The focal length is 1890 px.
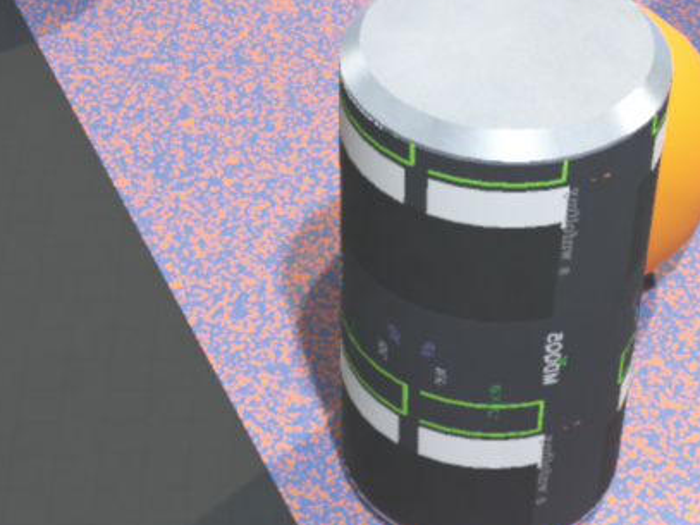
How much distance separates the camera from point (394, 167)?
363 mm

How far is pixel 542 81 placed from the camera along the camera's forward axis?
1.188 feet

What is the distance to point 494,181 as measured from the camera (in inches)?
13.95

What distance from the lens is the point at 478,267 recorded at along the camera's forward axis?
370 millimetres

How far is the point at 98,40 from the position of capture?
22.79 inches

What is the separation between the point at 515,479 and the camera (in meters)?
0.412

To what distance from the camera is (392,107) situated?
0.358 m

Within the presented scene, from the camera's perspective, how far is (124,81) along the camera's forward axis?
22.18 inches
